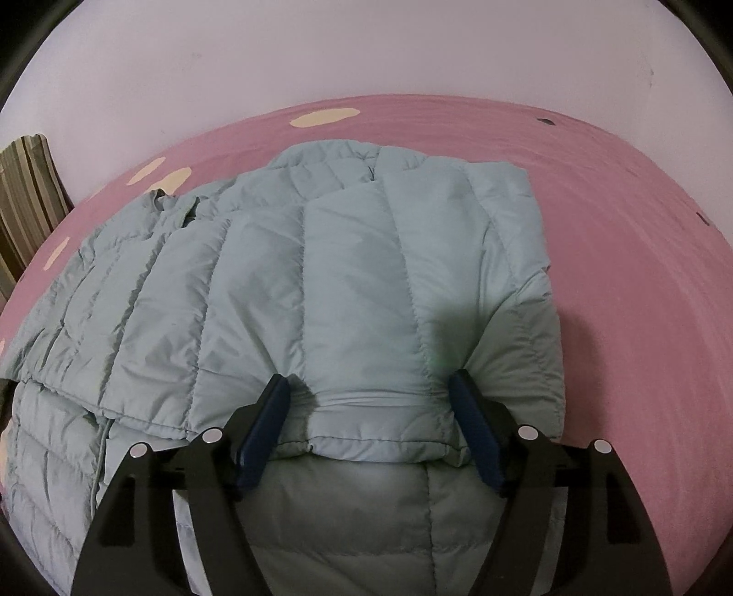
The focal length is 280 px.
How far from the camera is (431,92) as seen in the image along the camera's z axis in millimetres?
458

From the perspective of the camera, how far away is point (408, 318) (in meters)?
0.12

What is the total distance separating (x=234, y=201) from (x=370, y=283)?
0.14 metres

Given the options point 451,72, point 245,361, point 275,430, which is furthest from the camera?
point 451,72

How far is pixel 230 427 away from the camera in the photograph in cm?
7.2

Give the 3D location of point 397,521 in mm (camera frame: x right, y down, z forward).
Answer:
(8, 68, 72)

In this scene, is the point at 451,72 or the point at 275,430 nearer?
the point at 275,430

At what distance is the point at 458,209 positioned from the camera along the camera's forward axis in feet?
0.48

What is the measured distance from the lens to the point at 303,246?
0.15 metres

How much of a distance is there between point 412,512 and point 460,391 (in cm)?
4.5

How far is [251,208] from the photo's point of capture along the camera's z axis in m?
0.18

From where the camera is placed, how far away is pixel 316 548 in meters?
0.07

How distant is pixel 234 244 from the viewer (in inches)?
5.89

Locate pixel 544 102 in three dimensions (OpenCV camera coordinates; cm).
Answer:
(39.1, -47.1, 42.7)

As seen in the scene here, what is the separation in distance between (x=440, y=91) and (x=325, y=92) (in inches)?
9.54

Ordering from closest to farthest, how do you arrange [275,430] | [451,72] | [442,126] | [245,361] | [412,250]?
1. [275,430]
2. [245,361]
3. [412,250]
4. [442,126]
5. [451,72]

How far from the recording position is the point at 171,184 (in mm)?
296

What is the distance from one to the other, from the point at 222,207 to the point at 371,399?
0.18 metres

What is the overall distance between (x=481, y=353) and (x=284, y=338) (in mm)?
82

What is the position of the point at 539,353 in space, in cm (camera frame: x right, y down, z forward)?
(6.7, 1.8, 9.8)

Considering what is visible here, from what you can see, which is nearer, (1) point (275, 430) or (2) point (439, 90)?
(1) point (275, 430)

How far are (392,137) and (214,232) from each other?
22.1 cm

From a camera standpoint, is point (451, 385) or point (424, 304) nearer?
point (451, 385)
